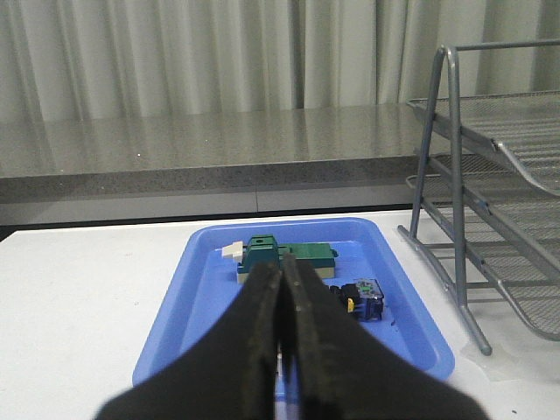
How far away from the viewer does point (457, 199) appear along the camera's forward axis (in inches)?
16.99

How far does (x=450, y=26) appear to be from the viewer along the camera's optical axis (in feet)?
3.977

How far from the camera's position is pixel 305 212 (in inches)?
29.84

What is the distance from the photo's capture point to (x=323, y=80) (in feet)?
4.156

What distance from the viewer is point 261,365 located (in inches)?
2.85

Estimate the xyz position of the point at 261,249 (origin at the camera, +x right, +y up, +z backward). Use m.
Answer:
(-0.024, -0.072, -0.522)

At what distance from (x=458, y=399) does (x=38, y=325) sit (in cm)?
53.2

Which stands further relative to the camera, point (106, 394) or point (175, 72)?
point (175, 72)

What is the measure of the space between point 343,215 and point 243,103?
2.123 ft

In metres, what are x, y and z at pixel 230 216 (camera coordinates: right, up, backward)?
(-0.089, -0.046, -0.760)

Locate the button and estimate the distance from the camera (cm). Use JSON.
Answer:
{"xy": [364, 297], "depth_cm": 44.2}

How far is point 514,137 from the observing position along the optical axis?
1.695 ft

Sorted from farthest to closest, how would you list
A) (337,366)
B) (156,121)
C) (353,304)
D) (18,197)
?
(156,121), (18,197), (353,304), (337,366)

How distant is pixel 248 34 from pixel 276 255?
0.859 meters

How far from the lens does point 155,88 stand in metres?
1.272

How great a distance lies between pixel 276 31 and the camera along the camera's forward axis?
1.205m

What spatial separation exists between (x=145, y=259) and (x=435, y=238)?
0.419m

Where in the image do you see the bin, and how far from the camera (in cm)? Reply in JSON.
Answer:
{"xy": [201, 290], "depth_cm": 52.8}
